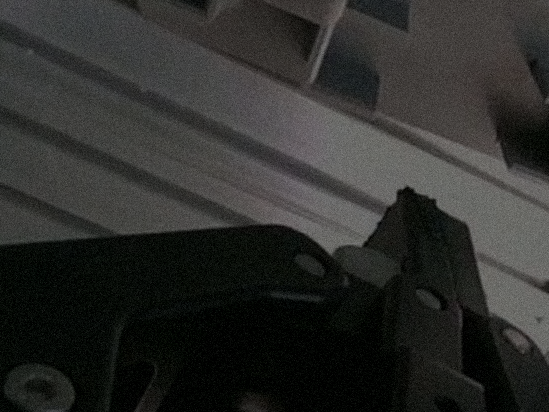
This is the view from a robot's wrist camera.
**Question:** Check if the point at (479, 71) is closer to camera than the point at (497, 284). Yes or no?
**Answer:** yes

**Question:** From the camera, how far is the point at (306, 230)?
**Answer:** 40.4 cm

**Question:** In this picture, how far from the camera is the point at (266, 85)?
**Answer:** 37.5 cm

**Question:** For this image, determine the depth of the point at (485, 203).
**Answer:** 38.4 cm

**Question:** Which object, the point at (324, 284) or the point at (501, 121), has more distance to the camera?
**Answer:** the point at (501, 121)

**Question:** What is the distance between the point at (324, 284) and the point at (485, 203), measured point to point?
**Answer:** 29.0 cm

